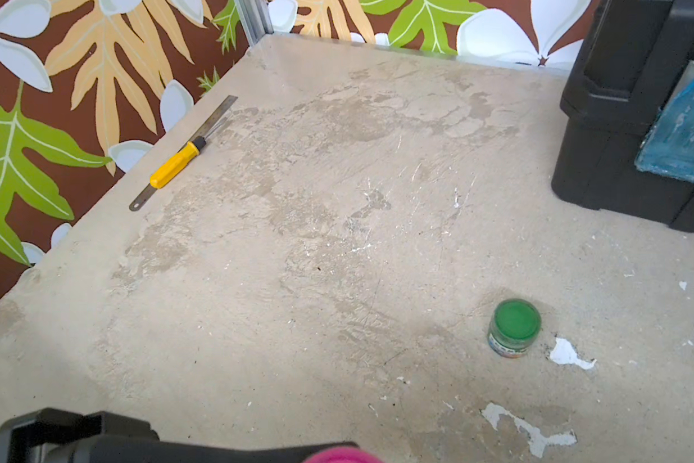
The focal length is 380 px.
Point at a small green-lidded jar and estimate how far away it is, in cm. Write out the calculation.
Pixel: (514, 324)
Edge pixels: (500, 353), (527, 301)
Span in pixels = √((527 − 500)² + (353 − 301)²) = 59 px
True span ≈ 4.2 cm
Depth = focal length × true span ÷ span in pixels = 380 × 4.2 ÷ 59 = 27.1 cm
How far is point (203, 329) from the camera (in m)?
0.374
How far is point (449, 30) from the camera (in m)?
0.530
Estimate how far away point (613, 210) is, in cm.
34.7
